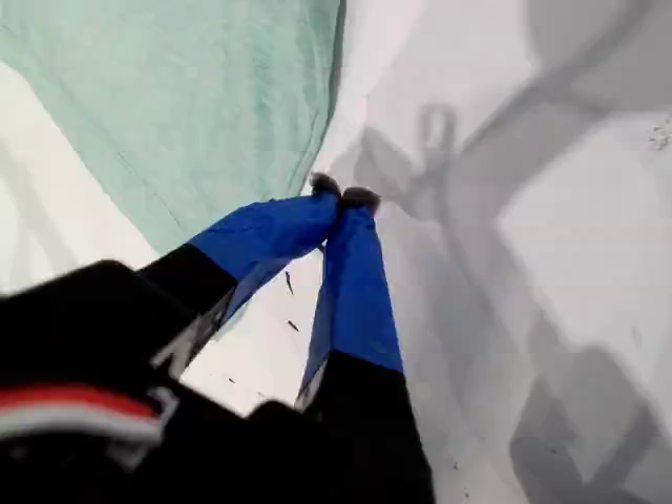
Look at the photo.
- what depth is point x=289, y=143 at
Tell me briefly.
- Depth: 180mm.
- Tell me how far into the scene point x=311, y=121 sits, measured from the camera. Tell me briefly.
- About 172mm.
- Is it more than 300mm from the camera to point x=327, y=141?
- no
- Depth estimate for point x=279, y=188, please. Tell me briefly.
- Close to 187mm.
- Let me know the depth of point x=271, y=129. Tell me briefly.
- Estimated at 183mm.
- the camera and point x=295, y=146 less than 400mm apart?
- yes
